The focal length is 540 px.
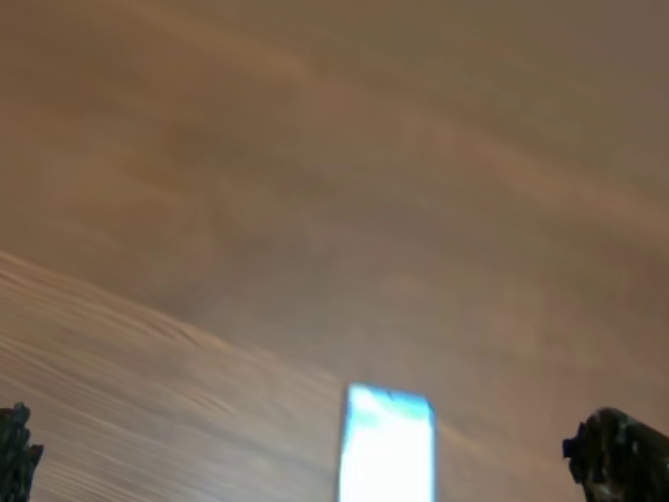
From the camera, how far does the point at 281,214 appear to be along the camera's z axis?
20.59 inches

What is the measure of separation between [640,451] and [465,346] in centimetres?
43.9

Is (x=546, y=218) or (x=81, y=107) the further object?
(x=546, y=218)

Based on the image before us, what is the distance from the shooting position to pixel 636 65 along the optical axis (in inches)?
22.62

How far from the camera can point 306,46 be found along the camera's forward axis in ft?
2.08

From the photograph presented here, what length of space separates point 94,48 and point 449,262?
1.447 ft

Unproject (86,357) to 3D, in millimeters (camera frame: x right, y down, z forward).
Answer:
(-198, 85, 408)

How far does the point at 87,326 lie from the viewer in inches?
16.55

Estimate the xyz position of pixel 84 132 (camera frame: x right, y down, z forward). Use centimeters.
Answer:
(-24.6, -11.7, 50.5)

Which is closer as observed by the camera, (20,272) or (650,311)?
(20,272)

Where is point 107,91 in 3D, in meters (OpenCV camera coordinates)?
(-0.236, -0.166, 0.535)

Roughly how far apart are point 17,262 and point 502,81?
0.54 meters

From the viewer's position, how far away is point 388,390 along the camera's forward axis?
18.45 inches

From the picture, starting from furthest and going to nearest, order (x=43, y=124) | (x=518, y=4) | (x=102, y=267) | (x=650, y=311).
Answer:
(x=650, y=311), (x=518, y=4), (x=43, y=124), (x=102, y=267)

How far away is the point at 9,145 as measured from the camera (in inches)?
18.68

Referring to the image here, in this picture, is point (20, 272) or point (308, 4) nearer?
point (20, 272)

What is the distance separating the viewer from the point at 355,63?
25.24 inches

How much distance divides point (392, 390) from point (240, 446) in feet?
0.46

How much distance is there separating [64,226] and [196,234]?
11.6 centimetres

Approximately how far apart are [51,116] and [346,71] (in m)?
0.33

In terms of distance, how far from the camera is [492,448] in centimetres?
47.2

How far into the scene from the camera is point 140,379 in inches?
16.24

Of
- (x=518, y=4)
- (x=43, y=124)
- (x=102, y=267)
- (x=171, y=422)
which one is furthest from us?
(x=518, y=4)
